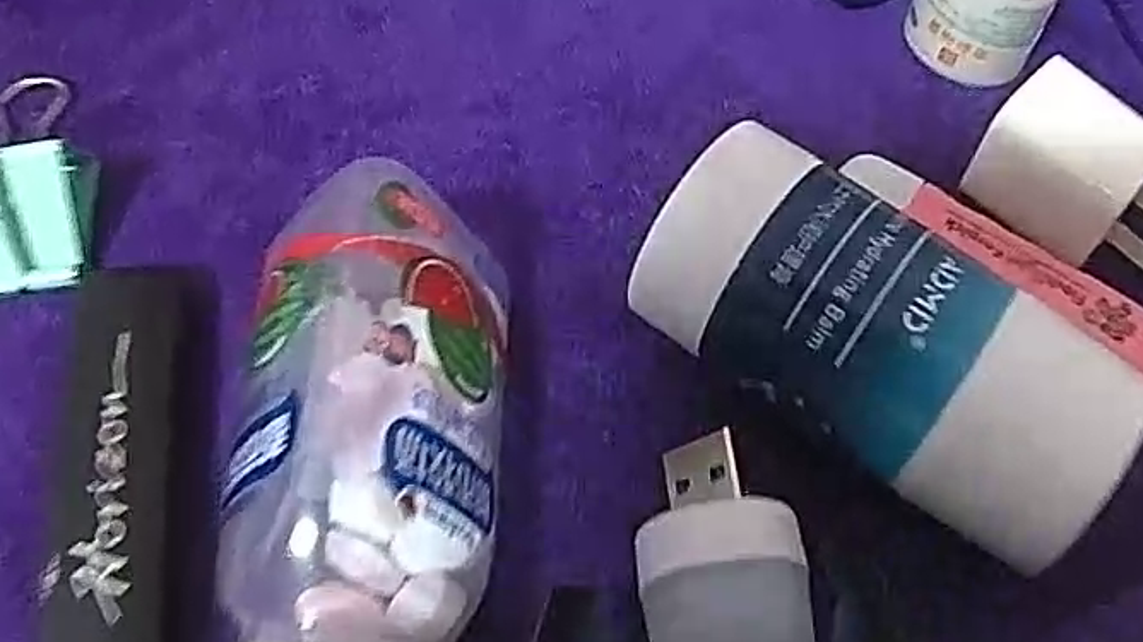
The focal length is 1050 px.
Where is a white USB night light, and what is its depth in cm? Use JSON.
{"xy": [717, 577], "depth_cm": 13.2}
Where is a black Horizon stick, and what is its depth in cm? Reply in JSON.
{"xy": [117, 517], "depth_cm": 13.4}
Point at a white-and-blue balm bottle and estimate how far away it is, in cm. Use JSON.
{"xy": [890, 336], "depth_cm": 14.3}
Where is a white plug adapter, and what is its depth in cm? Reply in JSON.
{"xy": [1078, 165], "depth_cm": 17.5}
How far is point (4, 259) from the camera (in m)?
0.155
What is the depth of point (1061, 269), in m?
0.180
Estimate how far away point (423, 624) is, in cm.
12.3
